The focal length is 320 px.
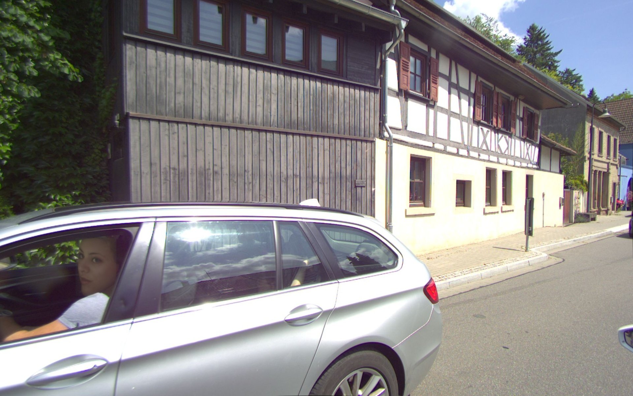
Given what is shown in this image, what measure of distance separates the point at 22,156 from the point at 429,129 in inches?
333

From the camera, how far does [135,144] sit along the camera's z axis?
4588 mm

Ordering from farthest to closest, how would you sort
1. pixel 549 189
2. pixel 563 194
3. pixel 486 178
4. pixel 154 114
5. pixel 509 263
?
pixel 563 194, pixel 549 189, pixel 486 178, pixel 509 263, pixel 154 114

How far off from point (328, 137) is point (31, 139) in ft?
16.3

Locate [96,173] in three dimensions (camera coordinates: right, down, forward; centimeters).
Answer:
(-400, -47, 584)

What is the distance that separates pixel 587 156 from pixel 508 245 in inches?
669

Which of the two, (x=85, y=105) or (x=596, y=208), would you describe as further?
(x=596, y=208)

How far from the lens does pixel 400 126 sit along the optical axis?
759 centimetres

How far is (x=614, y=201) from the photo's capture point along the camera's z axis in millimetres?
27594

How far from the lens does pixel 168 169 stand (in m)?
4.79

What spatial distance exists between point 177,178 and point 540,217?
16054mm

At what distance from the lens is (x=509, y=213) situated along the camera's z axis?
12.2m

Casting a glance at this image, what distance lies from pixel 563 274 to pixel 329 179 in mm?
5068

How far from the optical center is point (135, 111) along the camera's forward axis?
14.9ft

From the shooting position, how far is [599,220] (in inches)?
694

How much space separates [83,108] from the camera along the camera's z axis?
5851 millimetres

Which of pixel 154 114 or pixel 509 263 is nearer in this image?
pixel 154 114

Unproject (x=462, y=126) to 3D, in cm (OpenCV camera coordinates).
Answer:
(428, -212, 965)

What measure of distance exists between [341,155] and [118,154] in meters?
3.76

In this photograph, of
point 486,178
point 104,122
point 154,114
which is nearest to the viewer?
point 154,114

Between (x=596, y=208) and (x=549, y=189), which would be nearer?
(x=549, y=189)

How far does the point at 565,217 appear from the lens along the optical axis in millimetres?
19408

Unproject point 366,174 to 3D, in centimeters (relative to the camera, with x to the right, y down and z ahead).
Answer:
(98, -52, 669)
